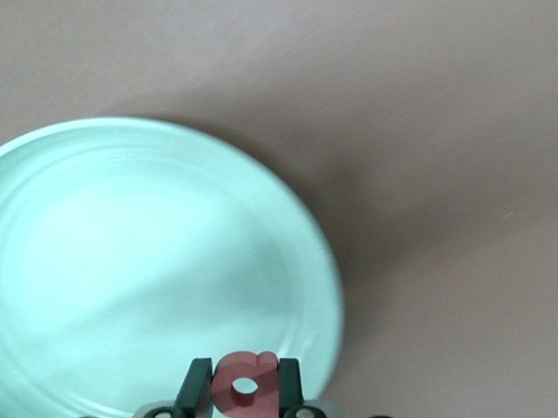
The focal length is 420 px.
Estimate the distance between the camera and the spot at (328, 342). Use centimeters. Roughly is fine. Write numbers in words.
twenty-one centimetres

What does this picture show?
It shows a pale mint-green plate on a plain brownish-grey surface, with a gripper holding a small reddish ring-shaped piece at the bottom edge.

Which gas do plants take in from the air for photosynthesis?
Plants take in carbon dioxide for photosynthesis.

Depth estimate for the green plate at (48, 283), please. Use centimeters. Roughly is fine. Write numbers in words.
twenty-one centimetres

Tell me if the spot at (19, 274) is beyond 40 centimetres from the camera. Yes or no?
no

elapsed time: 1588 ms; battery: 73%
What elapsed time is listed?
1588 ms

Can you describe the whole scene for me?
A round, pale turquoise plate fills much of the left side, resting on a plain brownish-grey surface and casting a soft shadow to its right. At the bottom, two dark gripper fingers hold a reddish piece with a round hole in it. The rest of the surface looks mostly empty.

What's the camera depth reading for the spot at (509, 379)? Use centimeters. Roughly is fine. Write numbers in words.
twenty-five centimetres

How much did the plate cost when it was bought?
The photo can't tell me what the plate cost.

